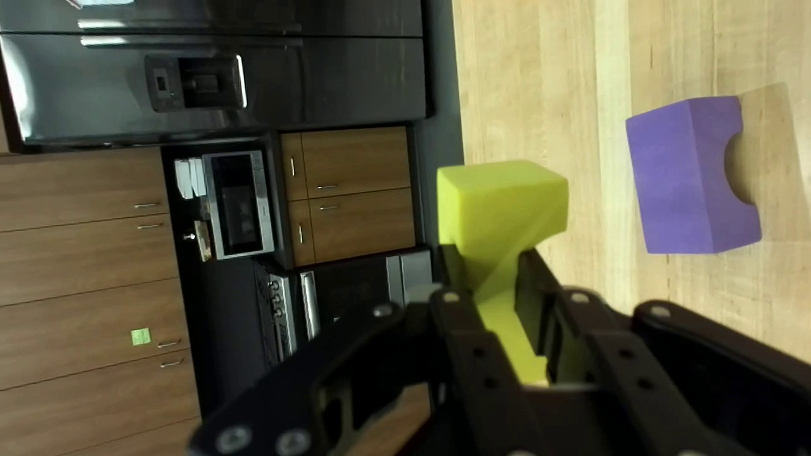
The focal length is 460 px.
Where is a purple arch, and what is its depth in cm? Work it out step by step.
Location: (684, 183)
Edges: (680, 101), (705, 253)
Apparent size = sqrt((705 - 680)^2 + (253 - 101)^2) = 154 px
Actual size: about 7.6 cm
Depth = focal length * actual size / apparent size = 460 * 7.6 / 154 = 22.7 cm
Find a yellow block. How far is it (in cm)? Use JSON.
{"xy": [500, 206], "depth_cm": 15.2}
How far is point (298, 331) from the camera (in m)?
2.368
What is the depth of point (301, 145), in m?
2.384
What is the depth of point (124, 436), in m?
2.448
